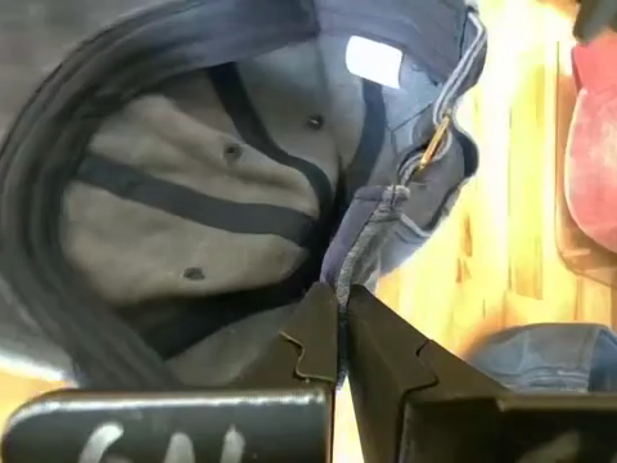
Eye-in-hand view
Prompt: Please identify which of the spot at [584, 293] and the spot at [10, 422] is nearest the camera.
Response: The spot at [10, 422]

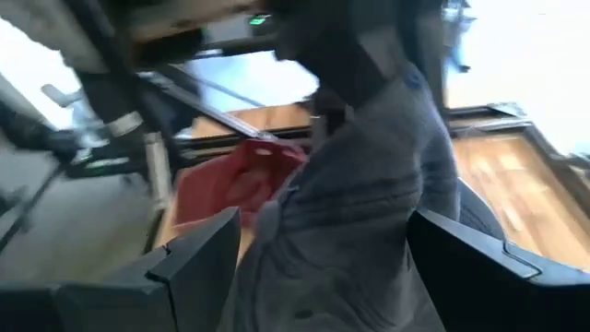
Prompt: Please identify which of the spot at [169, 171] and the spot at [268, 41] is nearest the camera.
Response: The spot at [169, 171]

